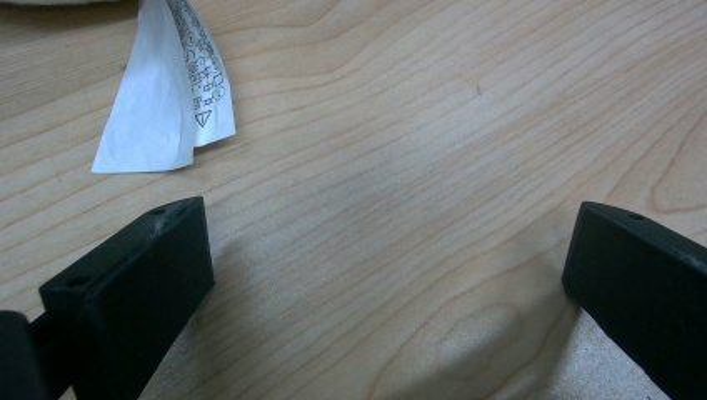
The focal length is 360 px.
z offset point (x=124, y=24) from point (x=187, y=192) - 30 millimetres
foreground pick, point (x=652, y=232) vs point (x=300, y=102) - point (x=652, y=232)
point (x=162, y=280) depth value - 68 millimetres
